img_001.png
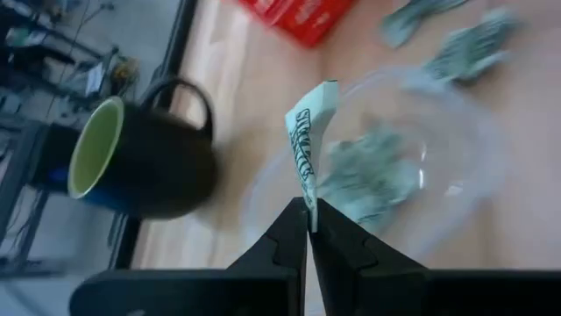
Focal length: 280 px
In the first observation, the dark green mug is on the left.
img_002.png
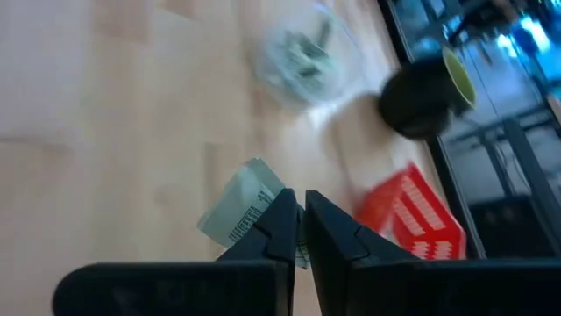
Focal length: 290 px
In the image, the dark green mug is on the right.
